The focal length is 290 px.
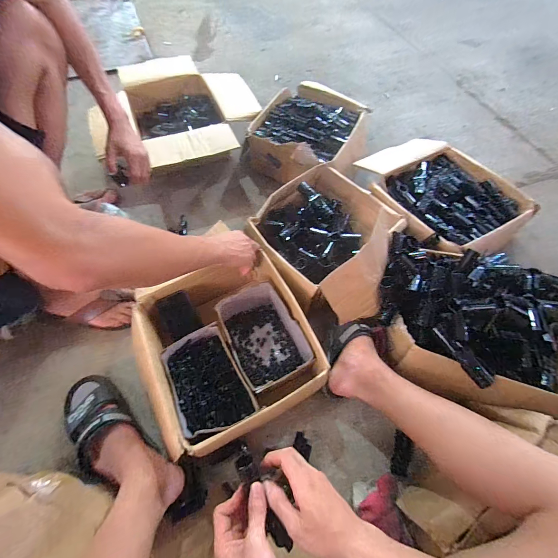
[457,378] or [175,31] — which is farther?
[175,31]

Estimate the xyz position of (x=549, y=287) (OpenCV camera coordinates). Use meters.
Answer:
(0.580, 0.019, 0.625)

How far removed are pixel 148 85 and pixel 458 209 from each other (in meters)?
1.108

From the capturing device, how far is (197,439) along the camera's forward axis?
498 millimetres

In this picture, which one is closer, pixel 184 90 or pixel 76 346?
pixel 76 346

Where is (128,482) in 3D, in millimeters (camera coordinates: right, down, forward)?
(-244, 330, 473)

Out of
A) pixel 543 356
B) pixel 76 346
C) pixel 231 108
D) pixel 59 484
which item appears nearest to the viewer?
pixel 59 484

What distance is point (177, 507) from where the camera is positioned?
517mm

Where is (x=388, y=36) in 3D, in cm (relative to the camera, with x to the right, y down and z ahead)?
(58.5, -129.3, 155.6)

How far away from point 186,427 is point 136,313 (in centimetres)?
24.3

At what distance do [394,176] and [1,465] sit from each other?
1169 millimetres

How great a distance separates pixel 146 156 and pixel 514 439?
947 mm

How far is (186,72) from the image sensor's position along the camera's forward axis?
43.29 inches

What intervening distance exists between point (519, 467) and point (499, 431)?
0.051 meters

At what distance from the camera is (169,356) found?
1.938ft

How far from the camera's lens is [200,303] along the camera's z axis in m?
0.688

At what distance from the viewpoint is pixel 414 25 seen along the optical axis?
163.3 cm

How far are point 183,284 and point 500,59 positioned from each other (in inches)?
70.79

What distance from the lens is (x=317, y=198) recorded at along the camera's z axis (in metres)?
0.770

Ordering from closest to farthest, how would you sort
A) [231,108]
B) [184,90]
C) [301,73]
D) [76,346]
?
[76,346] < [231,108] < [184,90] < [301,73]

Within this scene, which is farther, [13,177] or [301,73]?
[301,73]

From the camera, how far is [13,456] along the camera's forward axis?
22.69 inches

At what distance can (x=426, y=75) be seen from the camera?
1.376 metres
